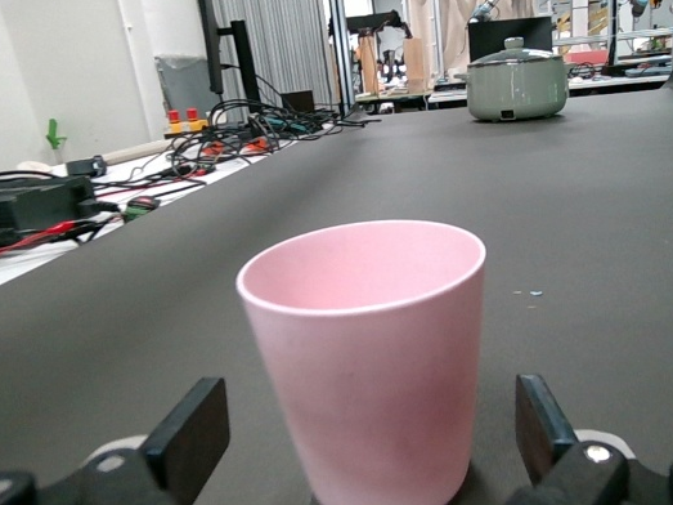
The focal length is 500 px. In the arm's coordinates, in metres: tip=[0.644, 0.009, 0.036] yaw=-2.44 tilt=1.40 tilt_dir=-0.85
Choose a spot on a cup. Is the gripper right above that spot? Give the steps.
Cup: pixel (366, 360)
Going straight down, the gripper lands at: (387, 485)
Gap right in the picture ~ 0.005 m, after correcting for the viewing angle (in raw pixels, the point is left of the landing spot)
Gap up in the picture ~ -0.031 m, after correcting for the viewing angle (in raw pixels, the point is above the landing spot)
Picture right, in the arm's axes = (cos(yaw), sin(yaw)) = (cos(-2.44), sin(-2.44)) = (-0.764, -0.645)
Picture up, in the arm's axes = (-sin(yaw), cos(yaw)) = (0.645, -0.764)
Move = gap right * picture right + gap up * picture up = 0.005 * (-0.764, -0.645) + (-0.031) * (0.645, -0.764) = (-0.024, 0.020) m
New position = tip + move = (0.644, 0.009) + (-0.024, 0.020) = (0.620, 0.029) m
Length of the move = sqrt((-0.024)**2 + 0.020**2) = 0.031 m
Lined up (within 0.02 m)? 0.031 >= 0.02, so no
